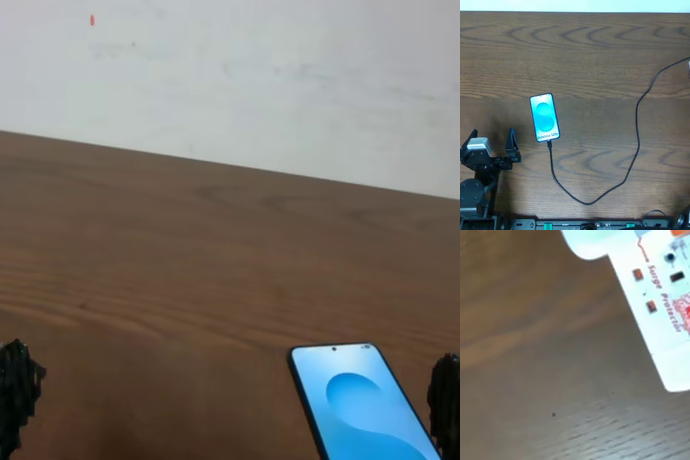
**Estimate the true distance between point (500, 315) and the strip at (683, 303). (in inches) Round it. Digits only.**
5

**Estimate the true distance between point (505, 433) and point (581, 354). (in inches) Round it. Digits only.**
3

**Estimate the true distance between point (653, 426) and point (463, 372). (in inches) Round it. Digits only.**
6

